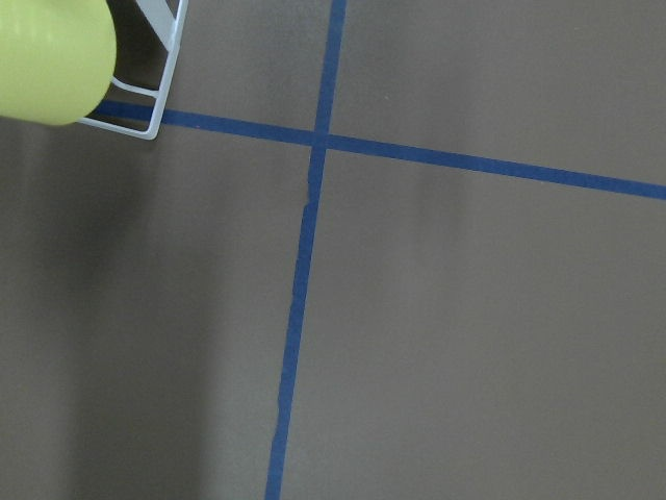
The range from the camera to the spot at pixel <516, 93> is 34.2 cm.
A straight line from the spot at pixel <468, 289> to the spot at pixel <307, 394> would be 13.4 cm long.
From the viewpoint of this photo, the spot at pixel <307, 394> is 32.9 cm away.
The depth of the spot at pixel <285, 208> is 32.7 cm.
